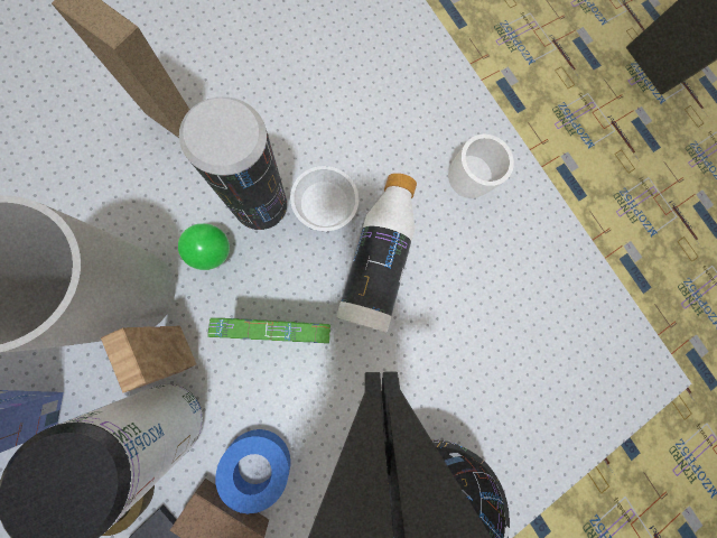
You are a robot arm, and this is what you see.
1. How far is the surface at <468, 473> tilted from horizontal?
56°
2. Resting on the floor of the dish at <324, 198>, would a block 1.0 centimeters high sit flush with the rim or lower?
yes
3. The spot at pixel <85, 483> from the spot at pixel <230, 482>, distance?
12.4 centimeters
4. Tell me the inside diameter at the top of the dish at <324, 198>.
6.0 centimeters
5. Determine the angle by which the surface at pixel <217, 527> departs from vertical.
90°
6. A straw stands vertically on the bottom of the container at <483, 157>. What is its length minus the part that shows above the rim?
3.3 centimeters
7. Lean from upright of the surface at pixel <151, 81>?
0°
